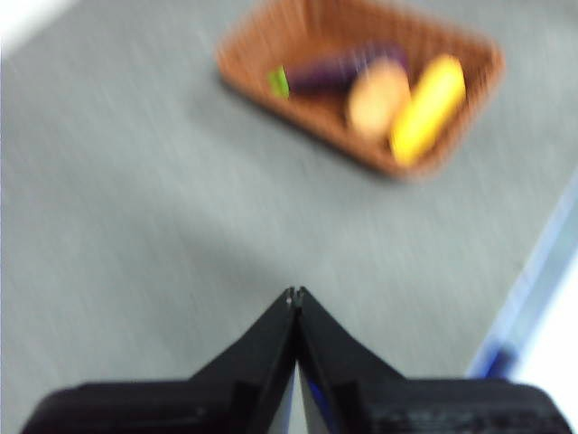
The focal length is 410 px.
What is the depth value of the potato (centimetres)? Tell me briefly. Answer: That's 45.0 centimeters.
What's the grasp width for the corn cob (centimetres)? Tell me briefly. Answer: About 4.9 centimeters across.
